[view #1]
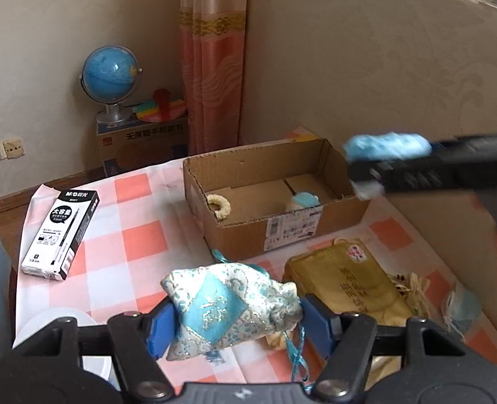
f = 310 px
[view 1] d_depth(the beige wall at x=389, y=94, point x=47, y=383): 15.1 inches.
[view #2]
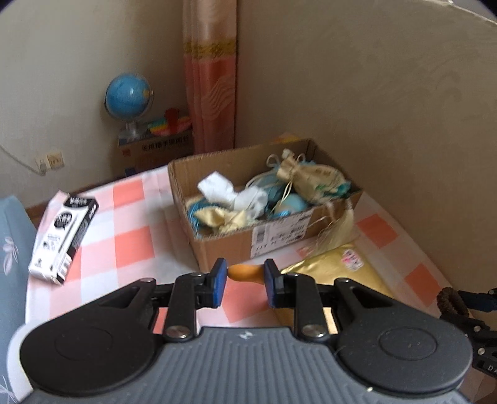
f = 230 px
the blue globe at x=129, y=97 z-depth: 29.7 inches.
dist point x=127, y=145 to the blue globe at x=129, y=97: 8.2 inches.
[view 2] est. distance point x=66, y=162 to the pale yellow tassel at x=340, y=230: 50.4 inches.
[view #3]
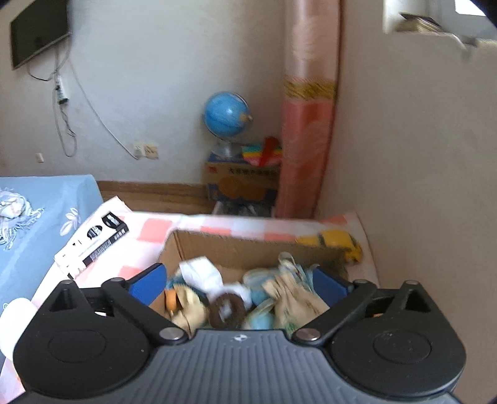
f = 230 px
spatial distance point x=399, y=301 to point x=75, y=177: 37.7 inches.
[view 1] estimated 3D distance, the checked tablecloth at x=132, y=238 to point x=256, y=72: 24.8 inches.
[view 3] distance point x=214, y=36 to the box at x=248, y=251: 39.3 inches.
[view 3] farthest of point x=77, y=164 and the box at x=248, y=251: Point x=77, y=164.
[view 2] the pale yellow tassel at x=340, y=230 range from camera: 10.4 inches.
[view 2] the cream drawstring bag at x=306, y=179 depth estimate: 10.9 inches.
